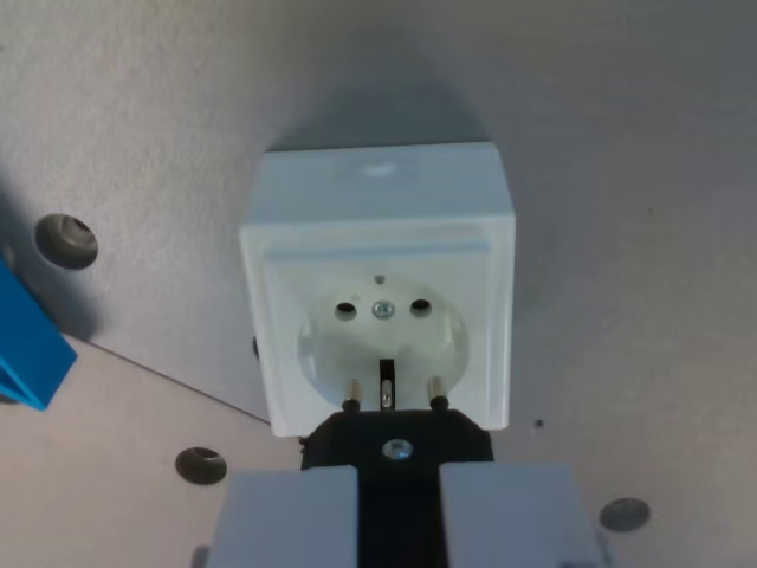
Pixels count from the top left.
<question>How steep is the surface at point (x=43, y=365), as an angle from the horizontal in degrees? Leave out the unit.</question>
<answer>89</answer>
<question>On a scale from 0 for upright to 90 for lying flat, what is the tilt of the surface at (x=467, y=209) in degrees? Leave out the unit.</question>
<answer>5</answer>
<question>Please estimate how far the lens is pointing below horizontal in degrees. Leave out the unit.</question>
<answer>60</answer>
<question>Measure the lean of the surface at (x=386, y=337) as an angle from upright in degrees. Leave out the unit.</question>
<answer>88</answer>
